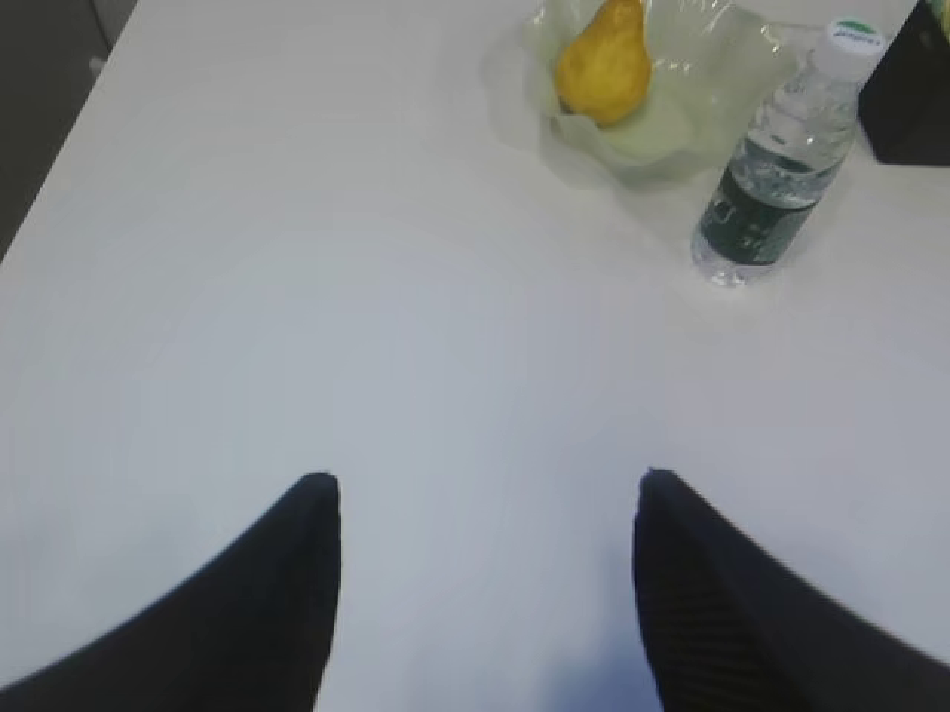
Depth-wise, along the approach, the bottle lies in front of the fingers by 0.321 metres.
The gripper is lined up with the bottle once it moves 0.169 metres to the right and 0.011 metres up.
Relative to the gripper, the green label near [750, 230] is on the right.
